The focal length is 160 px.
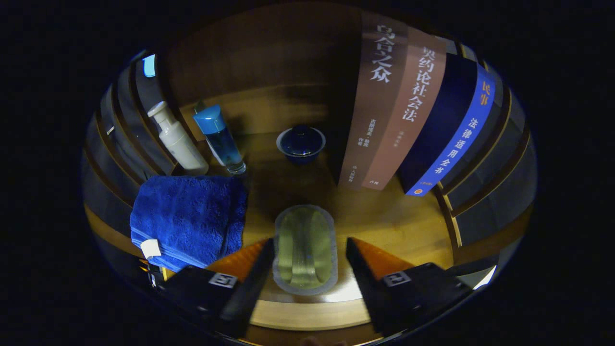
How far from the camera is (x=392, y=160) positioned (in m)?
0.17

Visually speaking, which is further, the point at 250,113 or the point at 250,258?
the point at 250,113

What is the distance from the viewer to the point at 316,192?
0.23 m

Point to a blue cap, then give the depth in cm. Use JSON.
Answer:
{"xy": [209, 120], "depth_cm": 14.9}

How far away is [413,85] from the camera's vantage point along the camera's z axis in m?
0.09

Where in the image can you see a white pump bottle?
[177,139]

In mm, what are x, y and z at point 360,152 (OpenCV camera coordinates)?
(54, -34, 166)

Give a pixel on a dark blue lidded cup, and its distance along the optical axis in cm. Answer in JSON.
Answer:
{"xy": [301, 143], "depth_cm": 22.4}

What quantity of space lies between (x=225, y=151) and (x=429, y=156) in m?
0.28

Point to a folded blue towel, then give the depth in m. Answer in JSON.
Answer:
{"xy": [187, 218], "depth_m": 0.135}

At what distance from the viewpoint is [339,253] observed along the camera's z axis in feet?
0.57

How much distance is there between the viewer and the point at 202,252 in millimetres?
117

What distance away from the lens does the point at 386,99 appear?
0.10 meters

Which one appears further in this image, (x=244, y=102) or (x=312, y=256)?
(x=244, y=102)

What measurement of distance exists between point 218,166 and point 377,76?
0.975 feet

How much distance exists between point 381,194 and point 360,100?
16.9cm

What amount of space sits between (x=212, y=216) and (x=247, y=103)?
237 mm

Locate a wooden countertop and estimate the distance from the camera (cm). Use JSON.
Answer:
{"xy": [384, 226], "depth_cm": 19.5}

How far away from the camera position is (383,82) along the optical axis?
9.2 centimetres

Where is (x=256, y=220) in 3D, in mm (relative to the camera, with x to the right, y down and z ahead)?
(-76, 65, 204)

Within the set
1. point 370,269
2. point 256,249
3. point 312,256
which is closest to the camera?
point 370,269

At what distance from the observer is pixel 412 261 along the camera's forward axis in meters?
0.16
